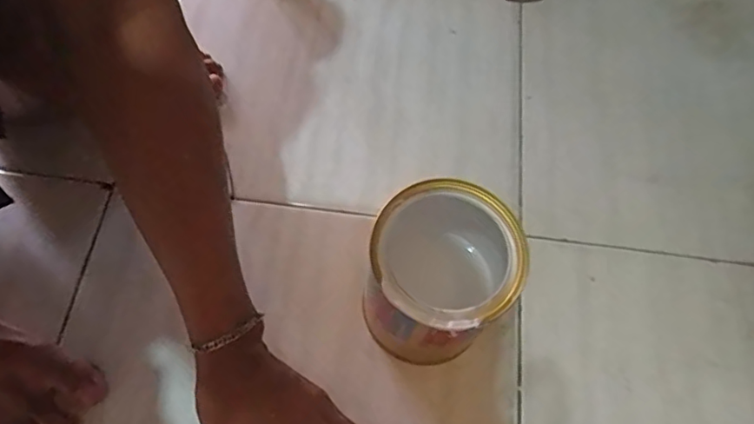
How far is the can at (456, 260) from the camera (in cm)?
44.5
